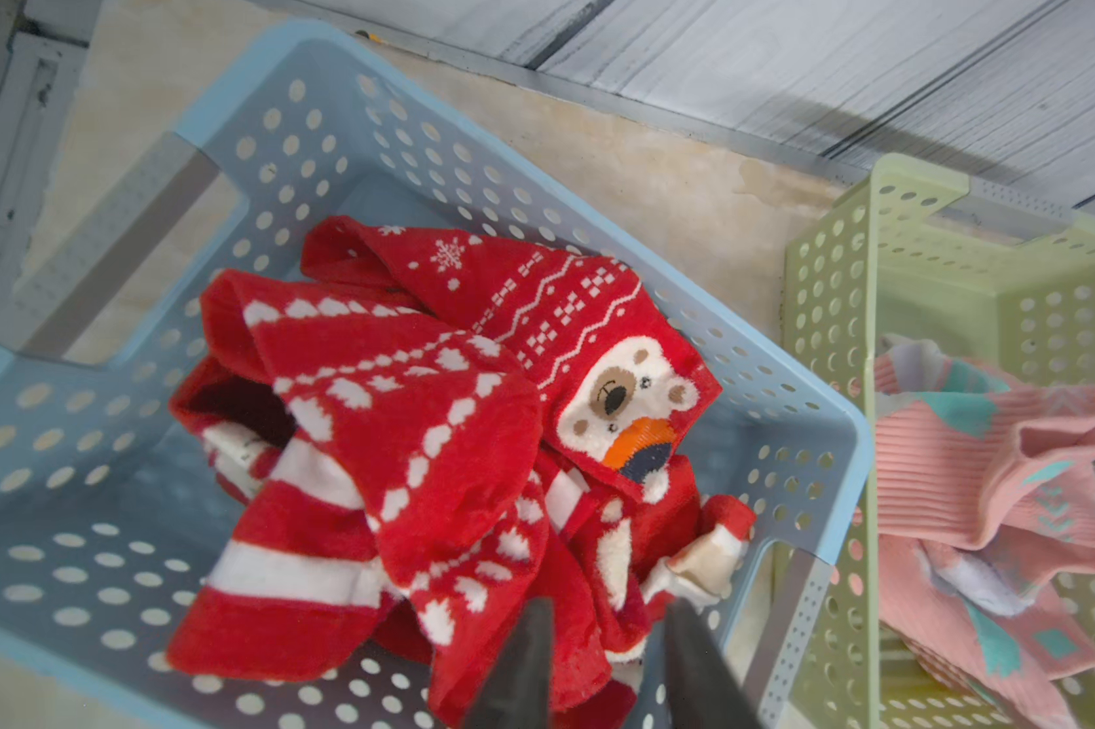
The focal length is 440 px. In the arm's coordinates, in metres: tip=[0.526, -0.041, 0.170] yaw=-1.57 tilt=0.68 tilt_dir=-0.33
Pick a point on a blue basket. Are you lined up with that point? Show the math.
Blue basket: at (93, 517)
Going straight down, the gripper lands at: (546, 537)
Error right in the image ≈ -0.177 m
Error up in the image ≈ 0.007 m
Image right, in the arm's axes = (cos(yaw), sin(yaw)) = (cos(-1.57), sin(-1.57)) = (0.001, -1.000)
Image up, in the arm's axes = (-sin(yaw), cos(yaw)) = (1.000, 0.001)
Move = error right × image right + error up × image up = -0.177 × (0.001, -1.000) + 0.007 × (1.000, 0.001) = (0.007, 0.177) m
New position = tip + move = (0.526, -0.041) + (0.007, 0.177) = (0.533, 0.136) m
Length of the move = √(0.007² + 0.177²) = 0.177 m
Lined up (within 0.02 m)? 0.177 ≥ 0.02, so no
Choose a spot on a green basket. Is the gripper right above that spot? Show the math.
Green basket: at (962, 264)
Going straight down, the gripper lands at: (546, 537)
Error right in the image ≈ 0.292 m
Error up in the image ≈ 0.145 m
Image right, in the arm's axes = (cos(yaw), sin(yaw)) = (cos(-1.57), sin(-1.57)) = (0.001, -1.000)
Image up, in the arm's axes = (-sin(yaw), cos(yaw)) = (1.000, 0.001)
Move = error right × image right + error up × image up = 0.292 × (0.001, -1.000) + 0.145 × (1.000, 0.001) = (0.145, -0.292) m
New position = tip + move = (0.526, -0.041) + (0.145, -0.292) = (0.671, -0.333) m
Length of the move = √(0.145² + (-0.292)²) = 0.326 m
Lined up (within 0.02 m)? 0.326 ≥ 0.02, so no
